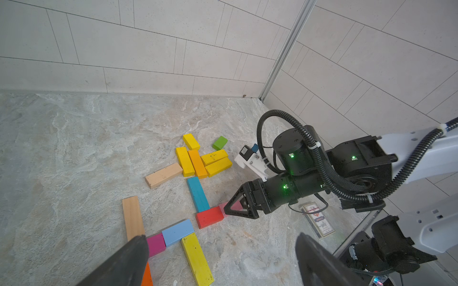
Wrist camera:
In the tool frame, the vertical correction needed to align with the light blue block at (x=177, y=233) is 0.195 m down.
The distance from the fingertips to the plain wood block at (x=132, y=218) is 0.289 m.
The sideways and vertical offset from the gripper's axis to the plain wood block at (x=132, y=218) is 0.175 m left and 0.164 m down.
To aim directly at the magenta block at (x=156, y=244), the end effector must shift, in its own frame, down.
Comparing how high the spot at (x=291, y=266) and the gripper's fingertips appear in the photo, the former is lower.
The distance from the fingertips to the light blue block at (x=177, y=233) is 0.264 m.
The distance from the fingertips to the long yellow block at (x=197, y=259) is 0.258 m.
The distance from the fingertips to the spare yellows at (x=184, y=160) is 0.365 m.
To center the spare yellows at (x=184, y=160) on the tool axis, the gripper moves 0.106 m left and 0.138 m down.
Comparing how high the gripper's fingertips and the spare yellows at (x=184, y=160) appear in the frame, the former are lower.
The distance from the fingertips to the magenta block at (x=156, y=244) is 0.263 m.
